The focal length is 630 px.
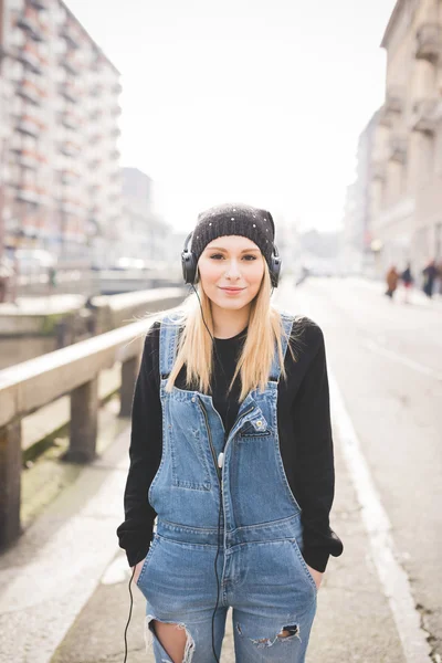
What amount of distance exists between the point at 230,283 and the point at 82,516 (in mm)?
2844

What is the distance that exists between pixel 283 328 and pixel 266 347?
0.11 meters

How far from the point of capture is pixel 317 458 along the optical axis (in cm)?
184

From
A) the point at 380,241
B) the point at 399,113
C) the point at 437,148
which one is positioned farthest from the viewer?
the point at 380,241

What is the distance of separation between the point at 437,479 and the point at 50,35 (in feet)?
249

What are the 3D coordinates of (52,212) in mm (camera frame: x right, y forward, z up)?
(-20160, 74812, 14211)

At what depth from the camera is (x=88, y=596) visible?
3174 millimetres

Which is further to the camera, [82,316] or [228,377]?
[82,316]

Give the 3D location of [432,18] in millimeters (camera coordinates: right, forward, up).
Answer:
(12541, 37062, 18566)

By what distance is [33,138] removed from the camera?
67688 mm

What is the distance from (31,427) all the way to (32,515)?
7.10 ft

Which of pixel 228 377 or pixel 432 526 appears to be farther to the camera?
pixel 432 526

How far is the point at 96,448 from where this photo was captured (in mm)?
5387

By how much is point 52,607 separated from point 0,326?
10.1 m

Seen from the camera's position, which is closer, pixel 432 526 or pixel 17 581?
pixel 17 581

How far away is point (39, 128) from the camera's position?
225ft

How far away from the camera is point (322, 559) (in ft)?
5.84

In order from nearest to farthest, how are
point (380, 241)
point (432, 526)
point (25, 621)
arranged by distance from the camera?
point (25, 621) → point (432, 526) → point (380, 241)

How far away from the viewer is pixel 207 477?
1.76 metres

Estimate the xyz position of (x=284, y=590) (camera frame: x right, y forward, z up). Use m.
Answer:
(0.17, 1.72, -0.71)

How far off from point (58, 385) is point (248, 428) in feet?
8.92

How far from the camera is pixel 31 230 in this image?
6650 cm

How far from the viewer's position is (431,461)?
5539 mm
